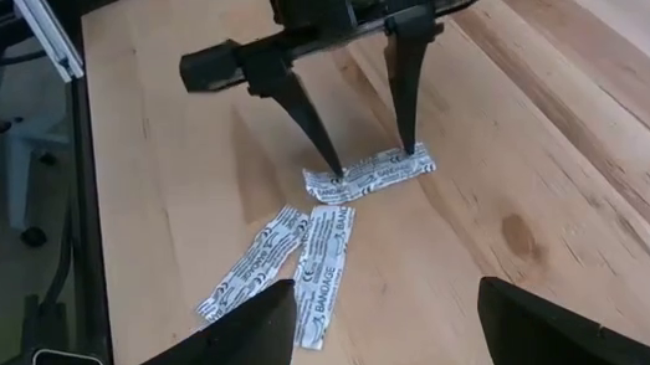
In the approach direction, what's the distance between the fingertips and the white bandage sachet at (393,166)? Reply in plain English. It's 17.1 cm.
